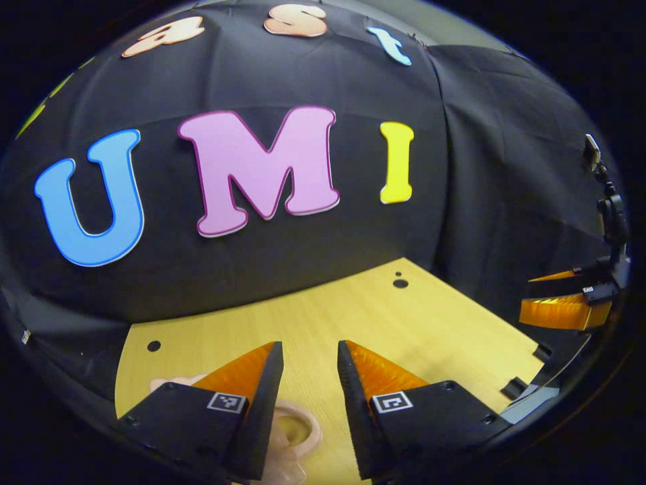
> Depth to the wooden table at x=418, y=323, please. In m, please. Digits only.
0.538
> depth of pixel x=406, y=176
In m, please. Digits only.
0.639
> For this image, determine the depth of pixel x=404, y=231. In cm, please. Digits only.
74.8
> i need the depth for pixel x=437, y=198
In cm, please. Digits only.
76.3
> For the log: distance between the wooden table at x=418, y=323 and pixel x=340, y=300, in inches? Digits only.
10.0
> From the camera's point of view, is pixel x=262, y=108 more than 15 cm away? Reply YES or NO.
YES
